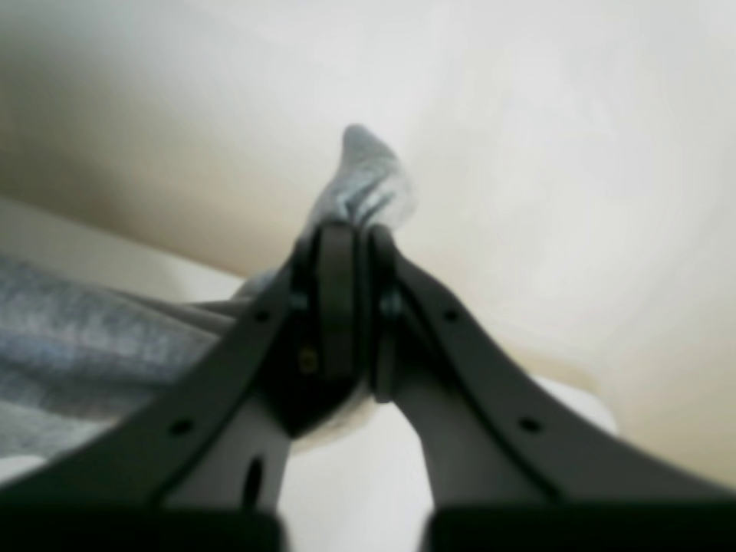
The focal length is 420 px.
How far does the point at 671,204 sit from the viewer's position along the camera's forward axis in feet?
1.45

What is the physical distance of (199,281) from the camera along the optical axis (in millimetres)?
576

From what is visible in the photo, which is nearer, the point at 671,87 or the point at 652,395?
the point at 671,87

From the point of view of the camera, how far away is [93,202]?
0.57 meters

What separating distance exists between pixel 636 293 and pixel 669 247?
0.08 metres

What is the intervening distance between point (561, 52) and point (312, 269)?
371 millimetres

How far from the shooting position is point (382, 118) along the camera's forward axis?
42.7 centimetres

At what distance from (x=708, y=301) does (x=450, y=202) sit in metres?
0.34

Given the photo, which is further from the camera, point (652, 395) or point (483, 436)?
point (652, 395)

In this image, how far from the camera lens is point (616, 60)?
1.184 feet

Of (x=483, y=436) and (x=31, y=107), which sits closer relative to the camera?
(x=483, y=436)

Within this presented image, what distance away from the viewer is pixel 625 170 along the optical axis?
0.42 meters

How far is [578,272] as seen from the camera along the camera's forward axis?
0.52 metres

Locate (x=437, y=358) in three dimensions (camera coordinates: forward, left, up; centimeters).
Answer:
(7.7, -1.3, -1.5)

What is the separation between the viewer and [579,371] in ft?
2.14

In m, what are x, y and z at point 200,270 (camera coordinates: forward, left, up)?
(0.589, 0.238, 0.008)

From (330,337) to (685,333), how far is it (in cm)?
63.9

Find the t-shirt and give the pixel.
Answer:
[18,307]
